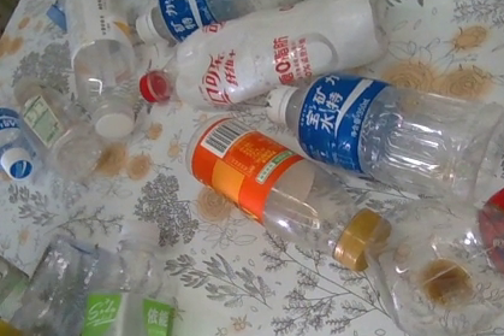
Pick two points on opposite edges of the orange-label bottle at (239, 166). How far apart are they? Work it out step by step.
Real span ≈ 5.2 cm
Endpoints: (222, 193), (261, 134)
Span in pixels = √((261 − 222)² + (193 − 134)²) = 71 px
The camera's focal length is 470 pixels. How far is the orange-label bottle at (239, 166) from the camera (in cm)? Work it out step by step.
Depth = focal length × real span / span in pixels = 470 × 5.2 / 71 = 34.4 cm
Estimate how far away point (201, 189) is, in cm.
42.4
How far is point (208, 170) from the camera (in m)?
0.352
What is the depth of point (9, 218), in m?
0.559
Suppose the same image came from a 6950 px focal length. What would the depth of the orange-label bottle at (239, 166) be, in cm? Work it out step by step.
Depth = focal length × real span / span in pixels = 6950 × 5.2 / 71 = 509.0 cm
